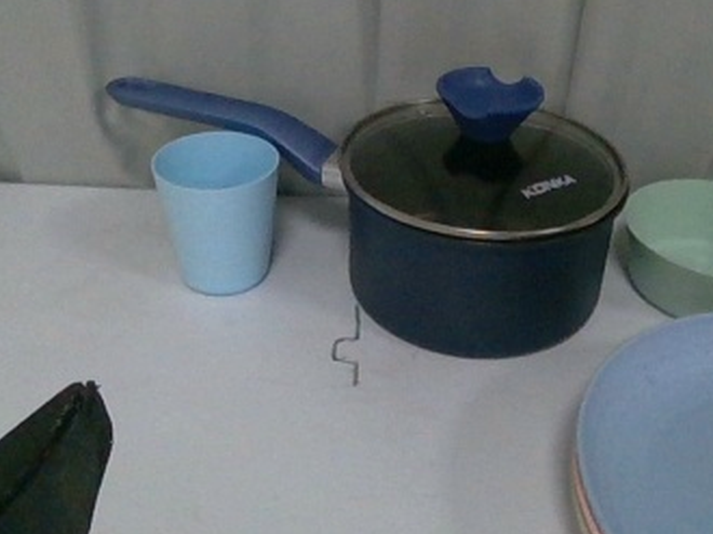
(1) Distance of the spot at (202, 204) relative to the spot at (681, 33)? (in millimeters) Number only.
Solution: 318
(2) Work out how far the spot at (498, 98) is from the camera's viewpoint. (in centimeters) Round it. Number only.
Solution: 48
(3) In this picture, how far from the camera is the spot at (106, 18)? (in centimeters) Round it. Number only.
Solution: 56
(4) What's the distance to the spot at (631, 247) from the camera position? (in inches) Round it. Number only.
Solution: 22
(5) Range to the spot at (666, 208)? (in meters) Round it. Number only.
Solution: 0.60
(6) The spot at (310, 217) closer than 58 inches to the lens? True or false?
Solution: True
